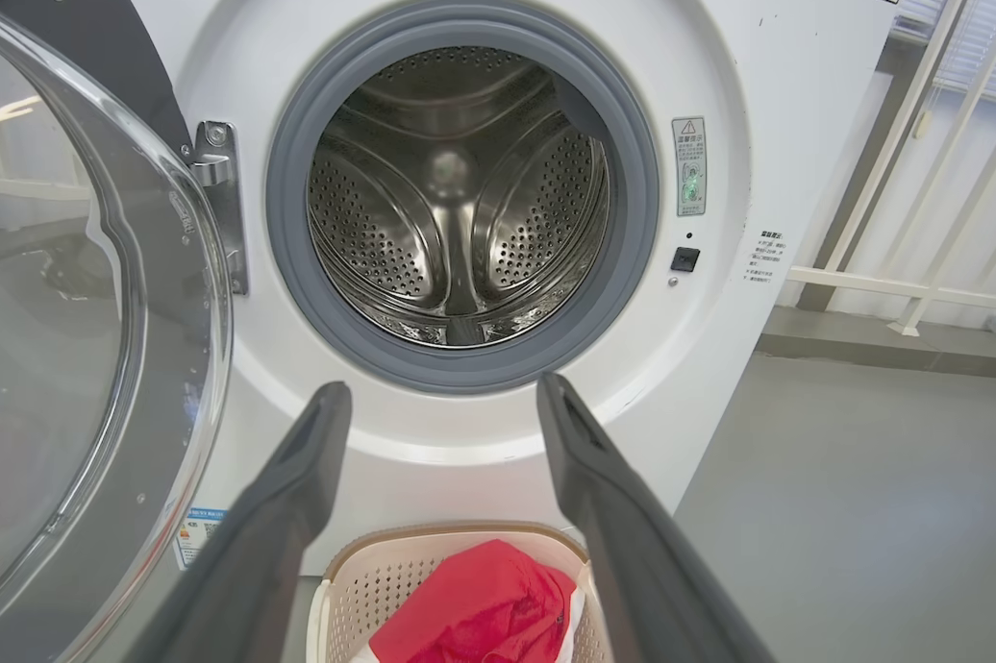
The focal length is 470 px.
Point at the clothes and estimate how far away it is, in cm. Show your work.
Location: (476, 604)
Edges: (406, 601), (571, 601)
Size in the image = 571 - 406 = 165 px
Actual size ≈ 15.2 cm
Depth = focal length · actual size / size in the image = 470 · 15.2 / 165 = 43.3 cm
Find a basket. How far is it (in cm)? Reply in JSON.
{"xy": [438, 529], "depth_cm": 48.6}
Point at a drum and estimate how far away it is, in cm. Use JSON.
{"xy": [458, 191], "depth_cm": 66.3}
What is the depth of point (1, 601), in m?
0.211
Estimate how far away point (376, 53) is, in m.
0.320
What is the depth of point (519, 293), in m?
0.719
